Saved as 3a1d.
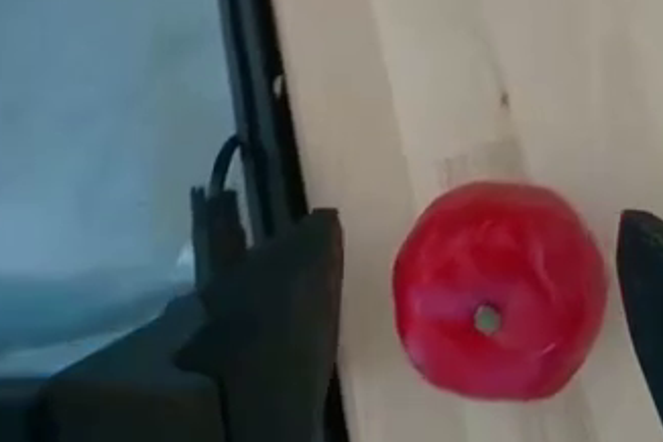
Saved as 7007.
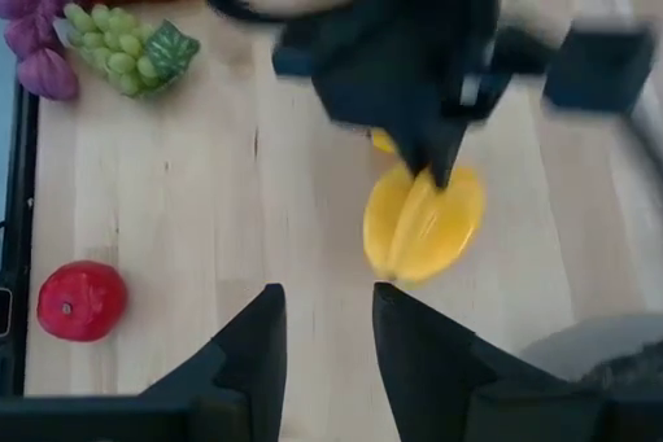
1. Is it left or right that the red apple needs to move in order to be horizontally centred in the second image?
Right
